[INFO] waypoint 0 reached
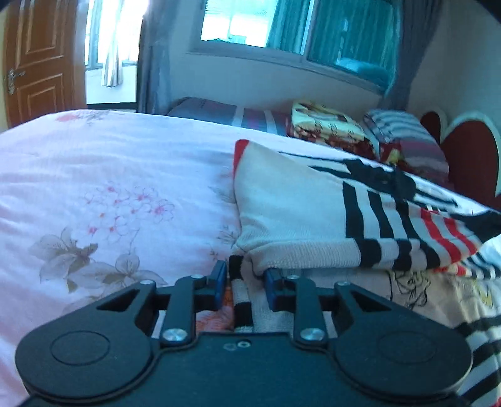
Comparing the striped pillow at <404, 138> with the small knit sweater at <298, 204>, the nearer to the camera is the small knit sweater.
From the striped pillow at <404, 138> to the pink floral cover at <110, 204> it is 56.9 inches.
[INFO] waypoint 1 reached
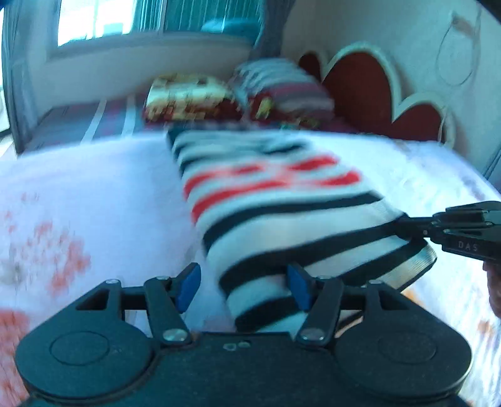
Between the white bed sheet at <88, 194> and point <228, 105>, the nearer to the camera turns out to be the white bed sheet at <88, 194>.
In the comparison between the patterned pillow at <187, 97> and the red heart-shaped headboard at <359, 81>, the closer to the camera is the patterned pillow.
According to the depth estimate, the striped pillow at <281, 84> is 45.1 inches from the camera.
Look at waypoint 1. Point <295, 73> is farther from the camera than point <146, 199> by 38.5 inches.
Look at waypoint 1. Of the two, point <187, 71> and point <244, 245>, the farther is point <187, 71>.
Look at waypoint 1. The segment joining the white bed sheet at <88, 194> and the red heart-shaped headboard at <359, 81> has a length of 60.0 inches.
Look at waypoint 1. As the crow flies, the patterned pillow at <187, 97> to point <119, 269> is 40.1 inches.
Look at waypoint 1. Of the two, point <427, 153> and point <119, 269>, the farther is point <427, 153>.
